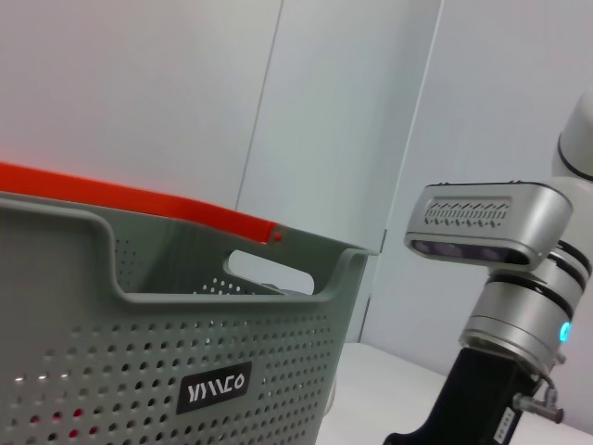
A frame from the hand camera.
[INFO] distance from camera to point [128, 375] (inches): 11
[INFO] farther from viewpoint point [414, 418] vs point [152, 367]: point [414, 418]
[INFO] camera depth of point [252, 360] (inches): 14
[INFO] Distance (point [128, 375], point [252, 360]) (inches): 4
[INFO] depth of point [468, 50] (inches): 36
